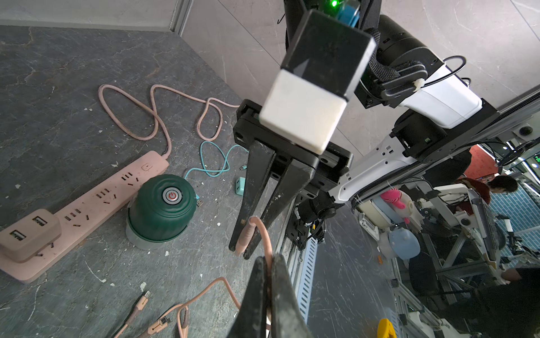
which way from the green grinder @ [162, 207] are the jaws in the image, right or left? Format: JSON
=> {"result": "right"}
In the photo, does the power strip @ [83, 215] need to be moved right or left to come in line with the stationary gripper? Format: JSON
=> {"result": "right"}
